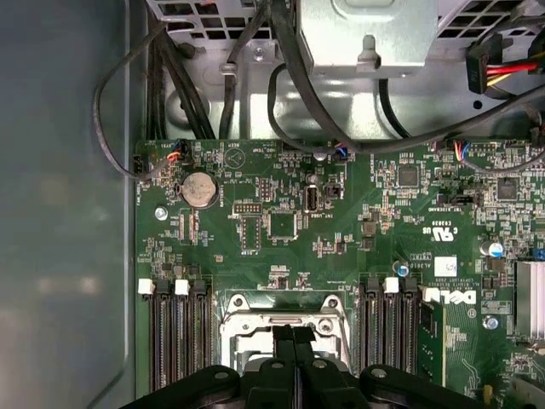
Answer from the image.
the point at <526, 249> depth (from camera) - 20 cm.
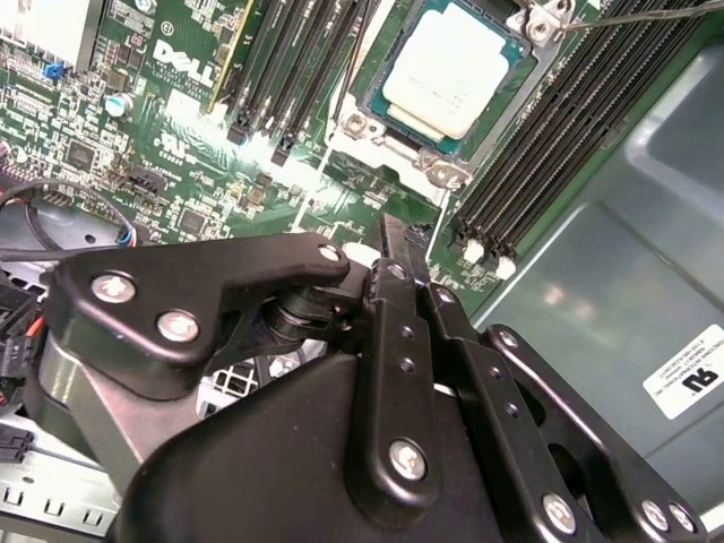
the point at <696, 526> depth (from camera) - 8 cm.
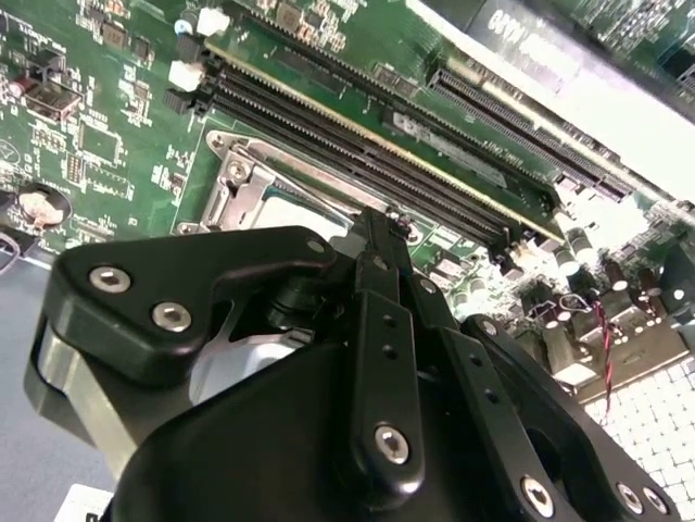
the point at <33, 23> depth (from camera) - 15 cm.
